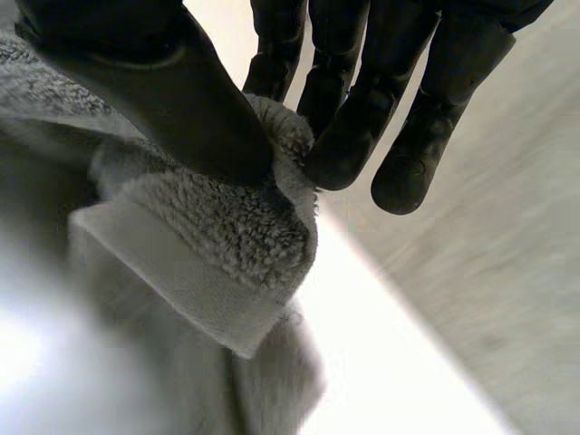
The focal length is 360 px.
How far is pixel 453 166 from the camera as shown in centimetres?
63.2

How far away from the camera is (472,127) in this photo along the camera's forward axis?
2.033 feet

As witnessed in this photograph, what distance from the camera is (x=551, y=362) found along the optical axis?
1.700 feet

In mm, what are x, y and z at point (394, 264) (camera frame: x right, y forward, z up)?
(204, 675, -94)

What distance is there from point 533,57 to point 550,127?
12.3 cm

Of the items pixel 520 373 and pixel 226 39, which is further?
pixel 226 39

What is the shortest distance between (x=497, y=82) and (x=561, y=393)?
0.495 m

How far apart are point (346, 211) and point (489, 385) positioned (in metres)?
0.389

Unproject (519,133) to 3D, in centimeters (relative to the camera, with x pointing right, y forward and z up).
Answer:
(37.9, 57.6, 13.2)

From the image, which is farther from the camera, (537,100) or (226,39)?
(226,39)

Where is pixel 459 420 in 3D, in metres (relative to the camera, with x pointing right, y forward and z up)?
(0.228, 0.469, -0.274)

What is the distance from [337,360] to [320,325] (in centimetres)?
4.7

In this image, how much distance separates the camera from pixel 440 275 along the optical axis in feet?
2.046

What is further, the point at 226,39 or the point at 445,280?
the point at 226,39

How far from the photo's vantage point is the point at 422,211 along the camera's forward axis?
2.152 ft

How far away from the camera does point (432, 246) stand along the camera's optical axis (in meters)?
0.638

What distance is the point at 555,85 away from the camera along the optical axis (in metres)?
0.555

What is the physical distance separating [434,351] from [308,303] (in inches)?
9.52

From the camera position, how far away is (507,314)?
558mm

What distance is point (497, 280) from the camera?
57.1cm

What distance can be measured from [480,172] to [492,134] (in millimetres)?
67
